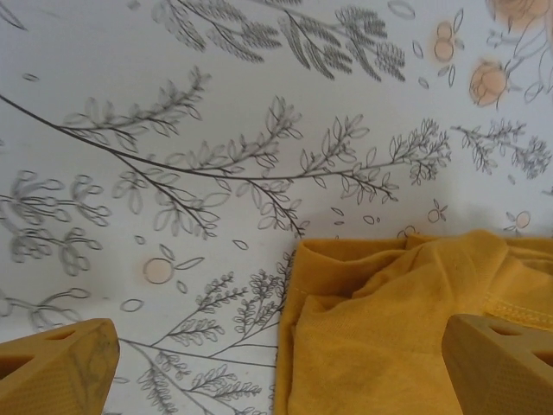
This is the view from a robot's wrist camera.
<question>the fabric at [369, 307] less than 8cm from the end effector fingertips</question>
<answer>yep</answer>
